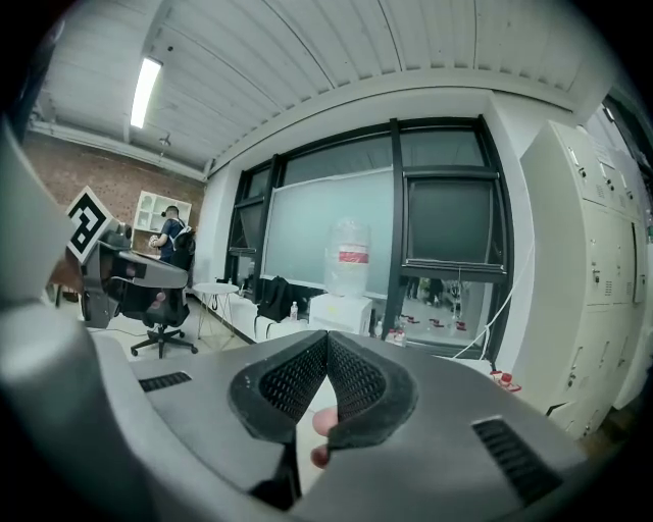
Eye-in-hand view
Work out how far the dispenser located at (340, 311) is from the spot at pixel (201, 151). No need to be exact.
Answer:
About 12 feet.
